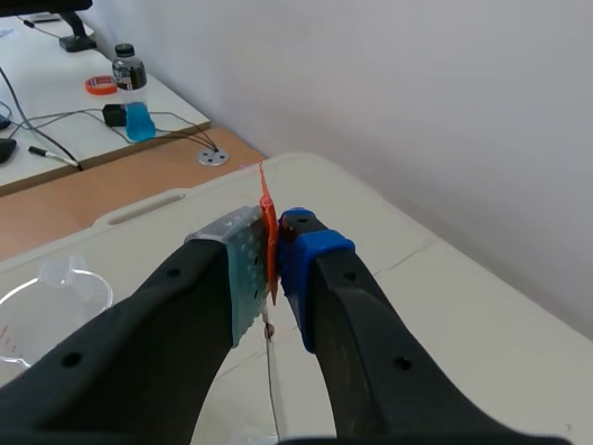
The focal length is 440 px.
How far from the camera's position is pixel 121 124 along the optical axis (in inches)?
43.57

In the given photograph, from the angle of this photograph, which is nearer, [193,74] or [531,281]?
[531,281]

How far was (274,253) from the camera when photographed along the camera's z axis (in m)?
0.127

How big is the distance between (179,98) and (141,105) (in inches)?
8.35

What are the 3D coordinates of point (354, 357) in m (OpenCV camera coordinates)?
(0.009, 0.022, 0.070)

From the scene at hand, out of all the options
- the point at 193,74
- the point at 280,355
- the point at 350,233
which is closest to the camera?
the point at 280,355

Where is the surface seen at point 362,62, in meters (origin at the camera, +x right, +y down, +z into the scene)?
(0.109, -0.265, 0.715)

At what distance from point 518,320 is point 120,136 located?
0.965 metres

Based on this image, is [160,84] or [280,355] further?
[160,84]

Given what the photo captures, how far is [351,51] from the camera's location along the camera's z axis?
72.4 cm

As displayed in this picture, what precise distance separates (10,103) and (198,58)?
51.8 centimetres

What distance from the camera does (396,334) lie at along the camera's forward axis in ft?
0.235

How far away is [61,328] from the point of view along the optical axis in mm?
397

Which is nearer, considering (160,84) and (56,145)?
(56,145)

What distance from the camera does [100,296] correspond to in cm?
37.3

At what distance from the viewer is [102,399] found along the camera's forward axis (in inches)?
2.51

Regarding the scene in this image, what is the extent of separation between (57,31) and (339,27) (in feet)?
4.282

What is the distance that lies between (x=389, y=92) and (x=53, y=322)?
55.8cm

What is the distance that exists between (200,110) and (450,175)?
800 millimetres

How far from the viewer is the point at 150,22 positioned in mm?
1266

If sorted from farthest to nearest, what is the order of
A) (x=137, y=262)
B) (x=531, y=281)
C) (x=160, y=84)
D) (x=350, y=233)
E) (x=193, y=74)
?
(x=160, y=84) > (x=193, y=74) > (x=531, y=281) > (x=350, y=233) > (x=137, y=262)

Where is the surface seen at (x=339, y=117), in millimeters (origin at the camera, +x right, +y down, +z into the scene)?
(79, -196, 811)

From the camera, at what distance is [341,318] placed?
80 millimetres
